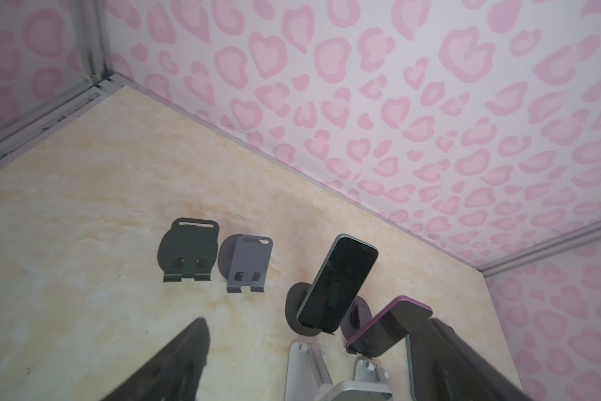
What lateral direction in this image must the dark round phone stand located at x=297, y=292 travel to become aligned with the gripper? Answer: right
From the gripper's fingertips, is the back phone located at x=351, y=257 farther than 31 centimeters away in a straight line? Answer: no
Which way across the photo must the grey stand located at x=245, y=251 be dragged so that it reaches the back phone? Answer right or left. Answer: right
